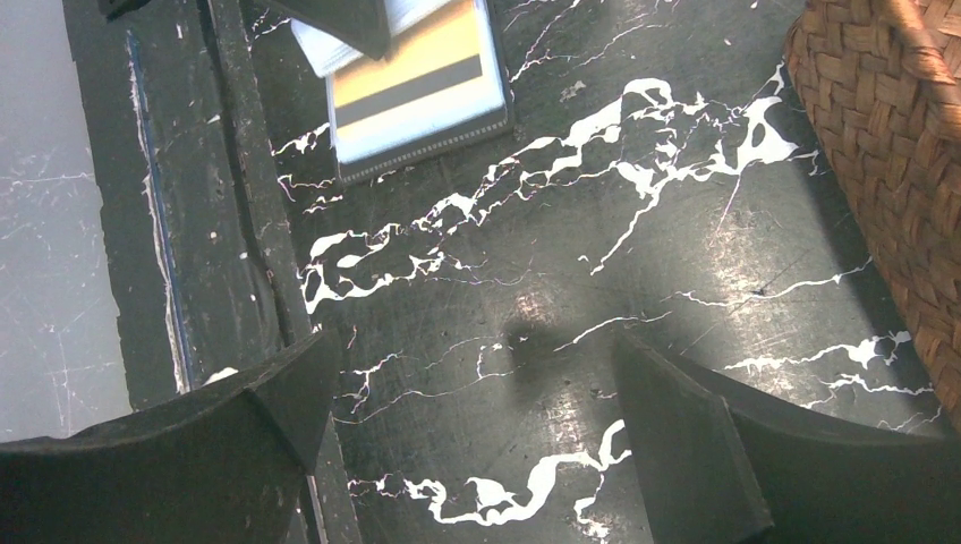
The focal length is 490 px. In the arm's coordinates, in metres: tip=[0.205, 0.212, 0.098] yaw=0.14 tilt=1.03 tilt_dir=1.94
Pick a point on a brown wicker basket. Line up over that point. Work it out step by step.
Brown wicker basket: pixel (872, 48)
Going straight down, the gripper lands at: (539, 336)
Gap right in the image ≈ 0.113 m
Gap up in the image ≈ 0.081 m
Image right, in the arm's axes = (cos(yaw), sin(yaw)) = (cos(0.14), sin(0.14)) = (0.990, 0.140)
Image up, in the arm's axes = (-sin(yaw), cos(yaw)) = (-0.140, 0.990)
Move = gap right × image right + gap up × image up = 0.113 × (0.990, 0.140) + 0.081 × (-0.140, 0.990) = (0.101, 0.096) m
New position = tip + move = (0.205, 0.212) + (0.101, 0.096) = (0.306, 0.308) m
Length of the move = √(0.101² + 0.096²) = 0.139 m
Lined up to begin with (within 0.02 m)? 0.139 ≥ 0.02, so no
